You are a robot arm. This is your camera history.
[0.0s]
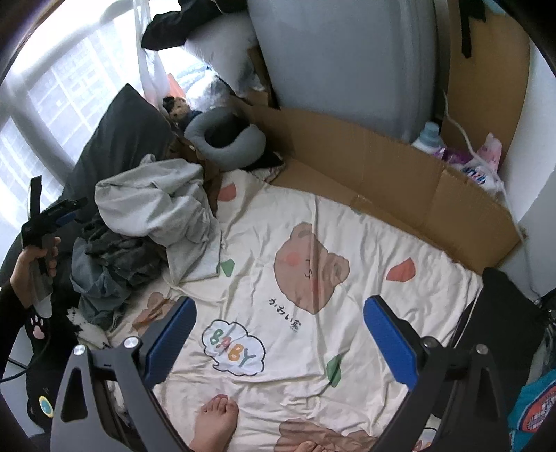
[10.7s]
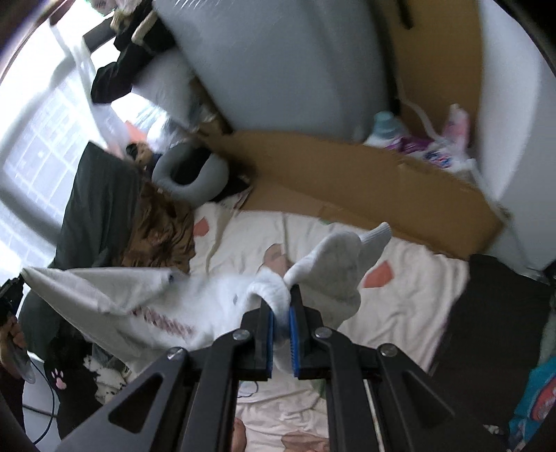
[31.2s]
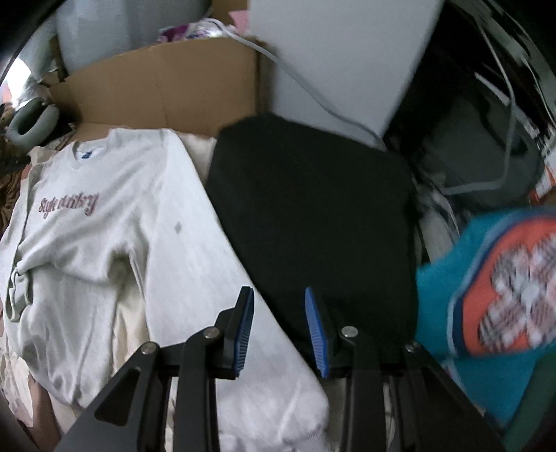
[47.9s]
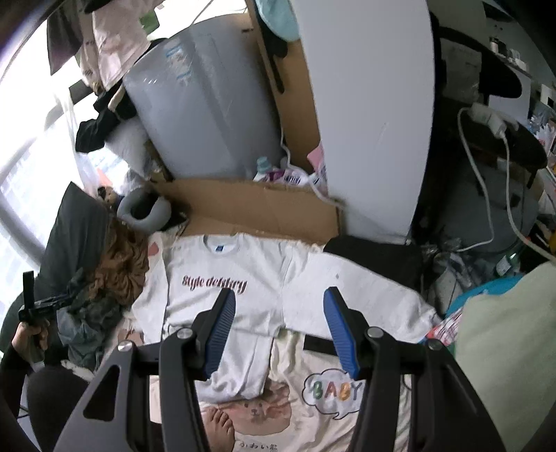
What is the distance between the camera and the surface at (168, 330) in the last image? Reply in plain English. The range from the camera to the surface at (168, 330) in the last image is 24 inches.
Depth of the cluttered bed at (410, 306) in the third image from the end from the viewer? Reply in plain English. The cluttered bed at (410, 306) in the third image from the end sits 15 inches from the camera.
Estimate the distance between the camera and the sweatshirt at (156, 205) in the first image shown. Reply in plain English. The camera's distance to the sweatshirt at (156, 205) in the first image shown comes out to 20 inches.
